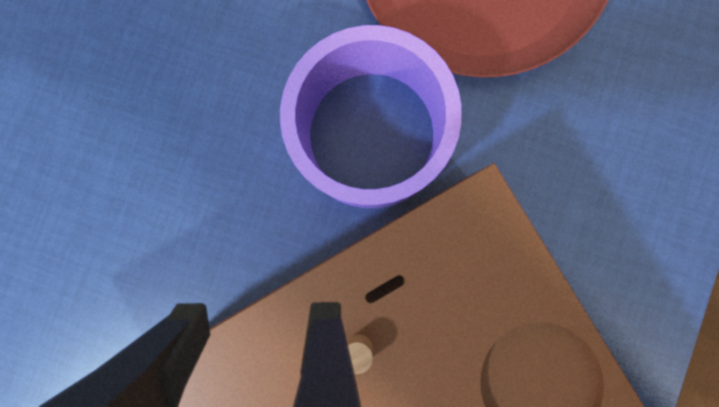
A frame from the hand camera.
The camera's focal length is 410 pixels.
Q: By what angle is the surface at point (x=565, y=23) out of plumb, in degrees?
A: 65
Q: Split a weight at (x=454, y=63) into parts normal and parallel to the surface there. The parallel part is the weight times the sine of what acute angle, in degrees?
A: 29
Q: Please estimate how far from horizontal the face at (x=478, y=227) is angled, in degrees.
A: 0
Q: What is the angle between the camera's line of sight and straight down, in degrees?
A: 4
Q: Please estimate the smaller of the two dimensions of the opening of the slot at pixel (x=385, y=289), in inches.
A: 0.2
